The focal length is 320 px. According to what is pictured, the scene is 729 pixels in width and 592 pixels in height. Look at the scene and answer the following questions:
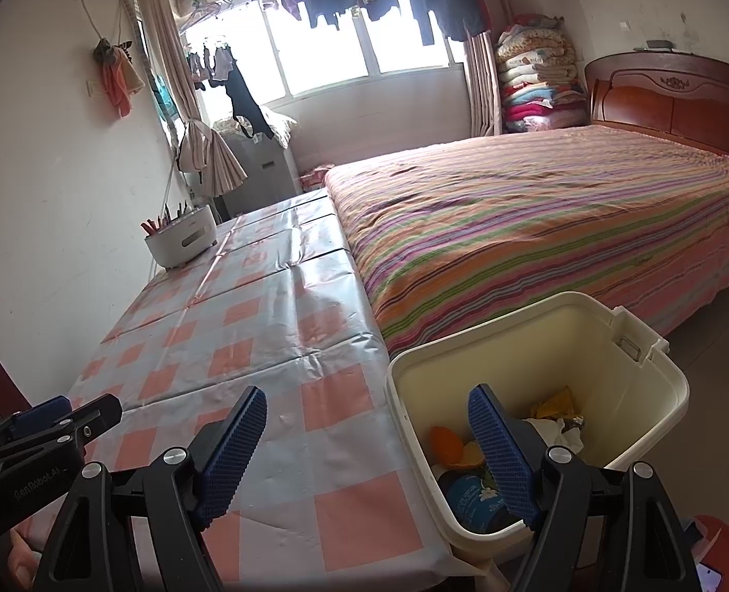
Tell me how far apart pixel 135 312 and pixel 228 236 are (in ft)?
1.285

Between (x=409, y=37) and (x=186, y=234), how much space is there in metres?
2.788

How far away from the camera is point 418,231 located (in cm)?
49.3

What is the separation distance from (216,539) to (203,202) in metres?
2.006

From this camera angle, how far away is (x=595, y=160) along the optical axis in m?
0.745

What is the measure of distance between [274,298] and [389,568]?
0.374 metres

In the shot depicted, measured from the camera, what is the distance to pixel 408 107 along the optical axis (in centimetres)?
249.6

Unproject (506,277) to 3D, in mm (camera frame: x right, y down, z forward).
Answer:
(188, -26, 395)

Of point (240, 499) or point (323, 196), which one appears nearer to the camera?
point (240, 499)

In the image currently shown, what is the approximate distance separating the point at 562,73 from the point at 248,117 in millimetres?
2392

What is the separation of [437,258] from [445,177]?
0.458 meters

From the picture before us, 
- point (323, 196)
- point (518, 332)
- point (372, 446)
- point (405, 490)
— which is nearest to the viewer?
point (405, 490)

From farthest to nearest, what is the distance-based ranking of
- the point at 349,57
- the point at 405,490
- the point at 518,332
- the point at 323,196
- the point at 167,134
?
the point at 349,57 → the point at 167,134 → the point at 323,196 → the point at 518,332 → the point at 405,490

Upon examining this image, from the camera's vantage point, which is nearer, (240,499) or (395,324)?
(240,499)

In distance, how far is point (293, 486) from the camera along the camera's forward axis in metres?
0.185

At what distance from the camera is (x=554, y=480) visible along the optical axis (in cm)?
5.9

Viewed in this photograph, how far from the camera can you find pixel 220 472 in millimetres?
72

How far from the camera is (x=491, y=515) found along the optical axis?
19.4cm

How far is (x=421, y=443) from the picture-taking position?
290mm

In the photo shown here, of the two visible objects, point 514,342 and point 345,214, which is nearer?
point 514,342

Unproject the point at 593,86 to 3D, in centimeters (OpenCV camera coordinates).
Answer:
(171.0, -160.6, 153.6)

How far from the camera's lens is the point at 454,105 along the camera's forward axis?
2.516m

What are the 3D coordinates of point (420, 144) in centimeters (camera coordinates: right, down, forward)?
(50.4, -139.0, 266.6)
